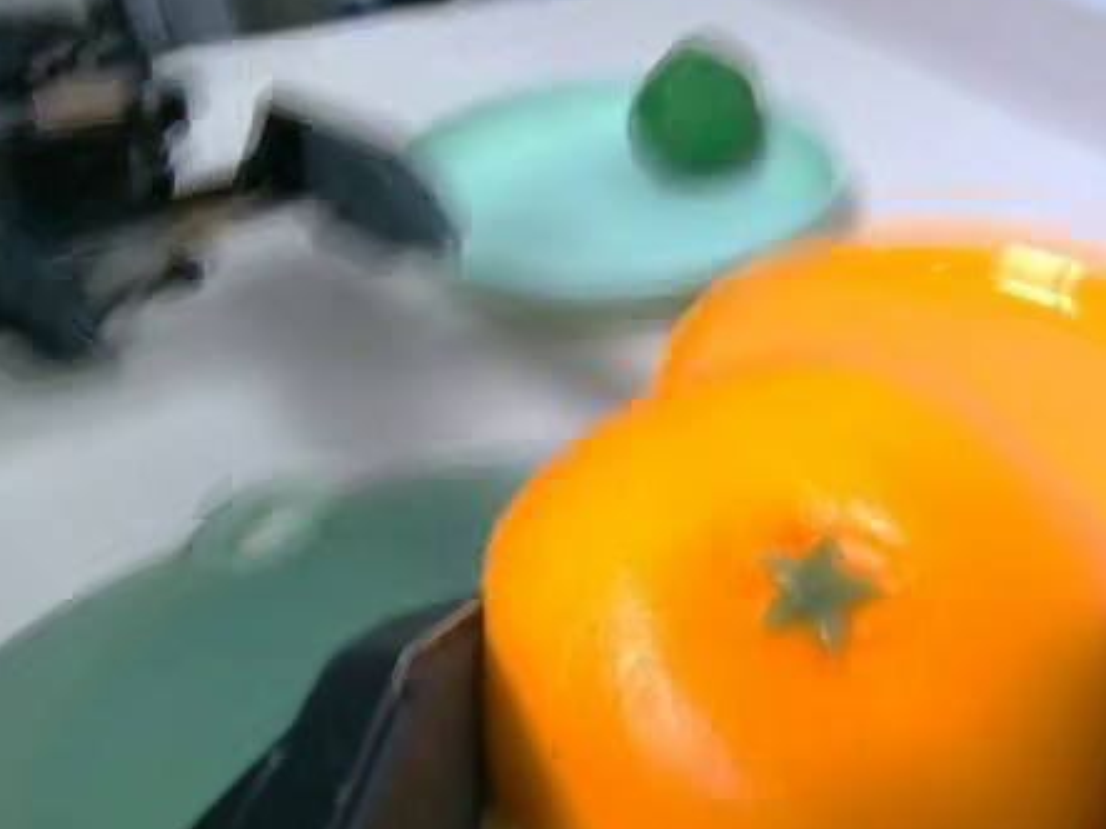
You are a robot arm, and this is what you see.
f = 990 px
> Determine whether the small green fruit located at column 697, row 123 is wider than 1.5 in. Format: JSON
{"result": true}
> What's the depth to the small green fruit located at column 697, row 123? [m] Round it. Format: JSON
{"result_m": 0.42}
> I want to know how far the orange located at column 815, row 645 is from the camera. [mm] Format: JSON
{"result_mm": 81}
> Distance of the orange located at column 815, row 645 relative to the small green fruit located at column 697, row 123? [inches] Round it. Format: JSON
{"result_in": 16}
